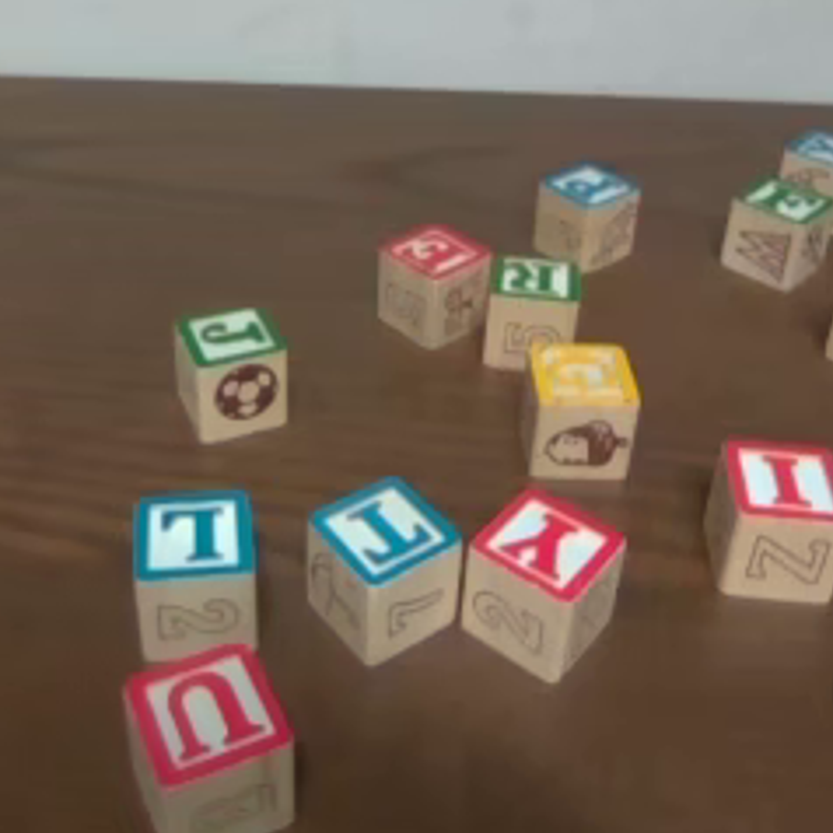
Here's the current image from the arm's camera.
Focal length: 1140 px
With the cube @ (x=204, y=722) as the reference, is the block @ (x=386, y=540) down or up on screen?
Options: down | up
up
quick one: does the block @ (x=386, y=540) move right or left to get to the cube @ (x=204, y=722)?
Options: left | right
left
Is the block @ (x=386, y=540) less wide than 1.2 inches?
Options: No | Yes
No
